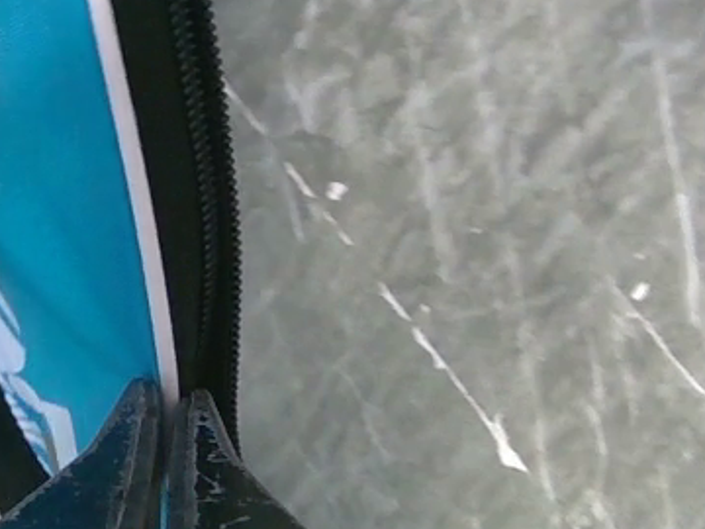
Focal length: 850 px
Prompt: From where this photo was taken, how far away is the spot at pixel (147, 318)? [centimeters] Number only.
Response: 13.8

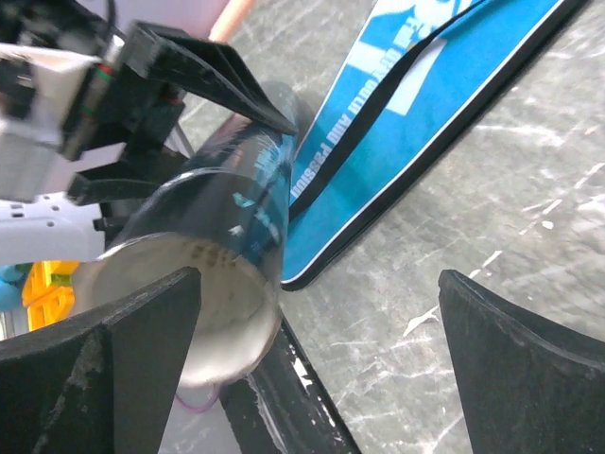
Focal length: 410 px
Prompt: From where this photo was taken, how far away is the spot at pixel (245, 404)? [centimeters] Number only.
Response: 45.7

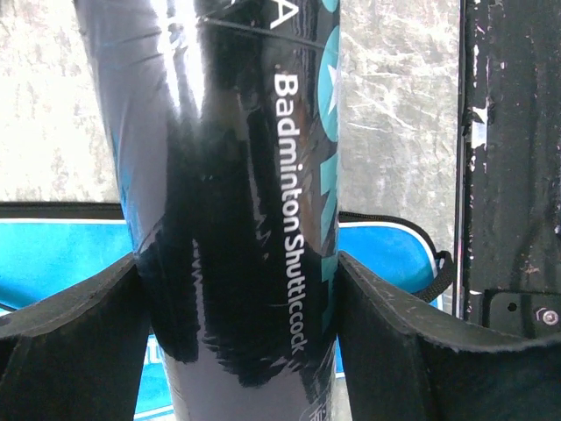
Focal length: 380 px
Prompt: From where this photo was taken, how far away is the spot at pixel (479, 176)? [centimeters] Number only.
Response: 28.1

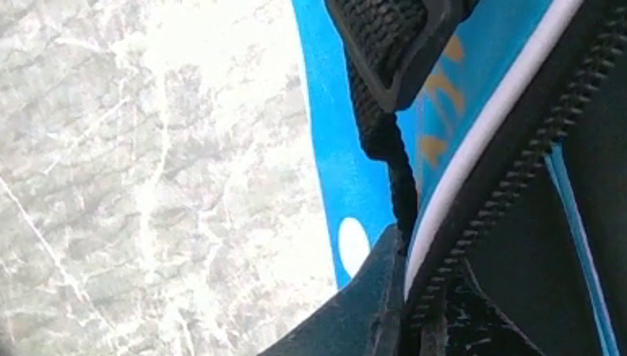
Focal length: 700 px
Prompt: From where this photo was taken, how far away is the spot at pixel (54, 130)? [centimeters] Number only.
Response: 31.0

